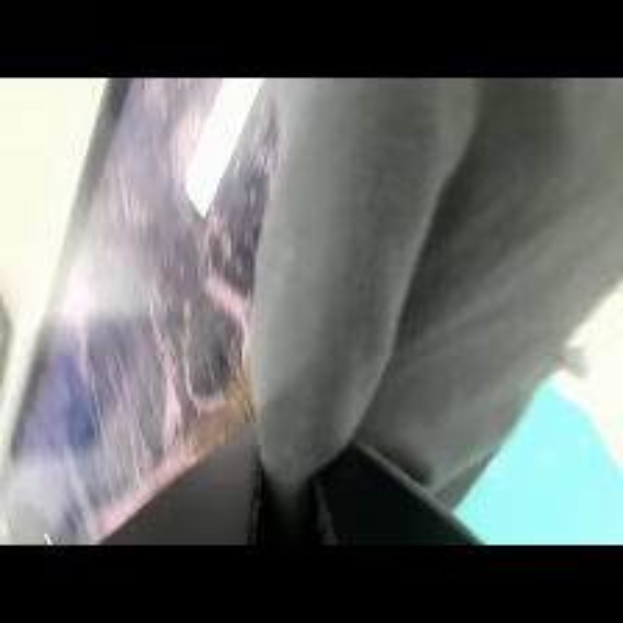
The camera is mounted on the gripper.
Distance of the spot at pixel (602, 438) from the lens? 41.9 cm from the camera.
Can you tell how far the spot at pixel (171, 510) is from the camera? That's 13.1 cm.
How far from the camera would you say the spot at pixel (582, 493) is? The camera is 43.3 cm from the spot at pixel (582, 493).
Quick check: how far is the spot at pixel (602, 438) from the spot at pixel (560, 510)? Best guess: 6.2 cm.
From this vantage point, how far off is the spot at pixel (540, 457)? Close to 45.0 cm.
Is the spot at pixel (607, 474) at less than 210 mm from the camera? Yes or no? no
